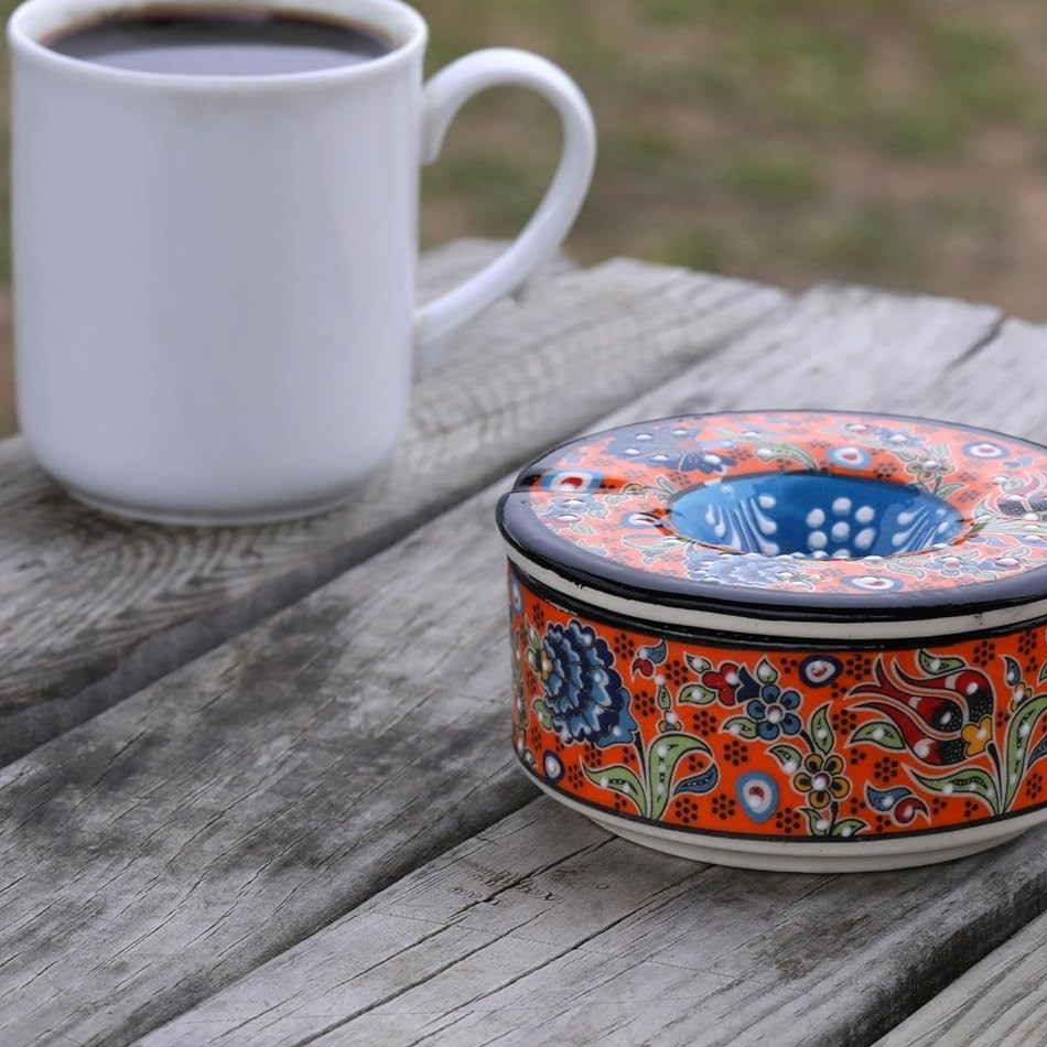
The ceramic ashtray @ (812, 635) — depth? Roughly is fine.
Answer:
58 centimetres
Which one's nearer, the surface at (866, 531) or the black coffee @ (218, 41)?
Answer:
the surface at (866, 531)
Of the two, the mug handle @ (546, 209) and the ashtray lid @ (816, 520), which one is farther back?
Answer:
the mug handle
